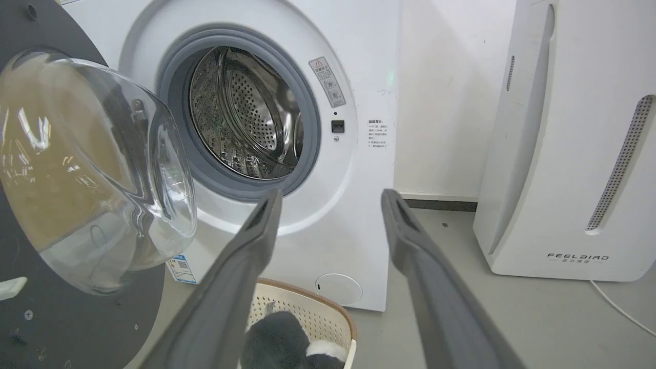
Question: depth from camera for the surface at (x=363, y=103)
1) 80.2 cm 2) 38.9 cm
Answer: 2) 38.9 cm

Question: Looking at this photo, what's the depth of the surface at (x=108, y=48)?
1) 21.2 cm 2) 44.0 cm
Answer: 2) 44.0 cm

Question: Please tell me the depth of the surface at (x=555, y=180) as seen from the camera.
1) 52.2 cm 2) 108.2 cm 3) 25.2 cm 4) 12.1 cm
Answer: 1) 52.2 cm

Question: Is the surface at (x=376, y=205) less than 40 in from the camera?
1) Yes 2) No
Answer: 1) Yes

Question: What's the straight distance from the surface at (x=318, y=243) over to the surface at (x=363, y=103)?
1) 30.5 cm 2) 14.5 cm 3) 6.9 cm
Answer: 1) 30.5 cm

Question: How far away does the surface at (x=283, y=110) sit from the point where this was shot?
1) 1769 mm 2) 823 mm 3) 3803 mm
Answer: 2) 823 mm

